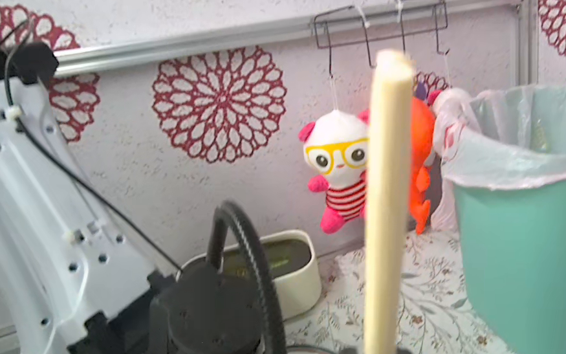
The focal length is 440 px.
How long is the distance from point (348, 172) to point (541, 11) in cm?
48.7

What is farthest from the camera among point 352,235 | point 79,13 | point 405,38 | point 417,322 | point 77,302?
point 352,235

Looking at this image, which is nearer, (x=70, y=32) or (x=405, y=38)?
(x=70, y=32)

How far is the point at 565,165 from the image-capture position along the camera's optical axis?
0.348 m

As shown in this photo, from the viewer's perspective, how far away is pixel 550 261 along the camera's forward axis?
1.304ft

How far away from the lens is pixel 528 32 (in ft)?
2.496

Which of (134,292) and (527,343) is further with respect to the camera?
(527,343)

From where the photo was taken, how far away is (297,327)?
644 millimetres

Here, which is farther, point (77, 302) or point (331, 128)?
point (331, 128)

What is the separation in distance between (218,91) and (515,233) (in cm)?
50.2

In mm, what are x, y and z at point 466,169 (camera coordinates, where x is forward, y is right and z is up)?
(434, 197, 7)

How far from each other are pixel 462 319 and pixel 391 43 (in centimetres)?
43.5

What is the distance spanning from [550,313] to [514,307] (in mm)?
43

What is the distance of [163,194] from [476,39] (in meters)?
0.622

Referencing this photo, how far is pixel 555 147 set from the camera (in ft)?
1.788

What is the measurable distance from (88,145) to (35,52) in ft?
1.150

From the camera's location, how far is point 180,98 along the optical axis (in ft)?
2.399

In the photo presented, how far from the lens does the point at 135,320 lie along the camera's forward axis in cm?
36.3

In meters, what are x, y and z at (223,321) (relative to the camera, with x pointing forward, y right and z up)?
(0.287, -0.032, -0.080)

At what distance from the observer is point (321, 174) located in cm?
71.8

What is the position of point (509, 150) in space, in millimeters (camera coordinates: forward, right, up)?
(379, 216, 23)

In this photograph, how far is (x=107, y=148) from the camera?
743mm

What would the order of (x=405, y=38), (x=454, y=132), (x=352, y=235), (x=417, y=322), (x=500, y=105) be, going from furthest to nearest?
(x=352, y=235)
(x=405, y=38)
(x=417, y=322)
(x=500, y=105)
(x=454, y=132)
